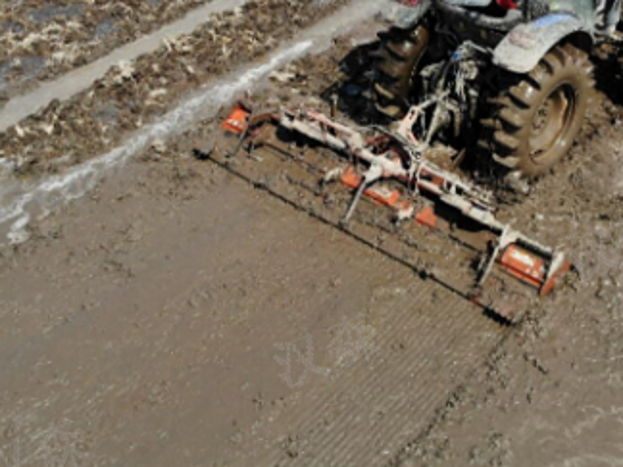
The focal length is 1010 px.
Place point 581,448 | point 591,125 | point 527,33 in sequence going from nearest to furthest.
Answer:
point 581,448, point 527,33, point 591,125

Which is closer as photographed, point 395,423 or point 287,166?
point 395,423

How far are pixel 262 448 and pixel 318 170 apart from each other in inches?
99.2

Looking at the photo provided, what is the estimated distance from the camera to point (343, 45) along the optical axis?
9.79 metres

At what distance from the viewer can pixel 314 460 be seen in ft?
18.6

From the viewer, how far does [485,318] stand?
6489mm

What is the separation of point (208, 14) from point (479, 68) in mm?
4113

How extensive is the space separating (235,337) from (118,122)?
3.02m

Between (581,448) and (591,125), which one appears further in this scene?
(591,125)

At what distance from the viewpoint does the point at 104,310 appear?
670cm

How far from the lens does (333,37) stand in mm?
9948

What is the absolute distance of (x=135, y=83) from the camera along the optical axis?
9252 mm

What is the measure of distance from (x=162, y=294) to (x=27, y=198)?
1.71m

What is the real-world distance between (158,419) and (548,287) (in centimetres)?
258

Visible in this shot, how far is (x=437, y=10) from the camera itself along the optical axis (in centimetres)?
746

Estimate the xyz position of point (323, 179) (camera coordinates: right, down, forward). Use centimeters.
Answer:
(10, -39, 740)

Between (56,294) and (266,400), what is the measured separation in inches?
68.1

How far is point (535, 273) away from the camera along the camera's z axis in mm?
6510

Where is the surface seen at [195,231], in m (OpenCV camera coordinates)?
(-0.82, -0.02, 7.36)

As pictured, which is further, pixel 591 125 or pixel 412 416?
pixel 591 125

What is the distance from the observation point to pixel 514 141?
7.04m

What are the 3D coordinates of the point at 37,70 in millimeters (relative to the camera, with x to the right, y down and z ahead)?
(-2506, -1514, 9584)

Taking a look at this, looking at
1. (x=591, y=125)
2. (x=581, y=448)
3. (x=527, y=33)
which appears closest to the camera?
(x=581, y=448)
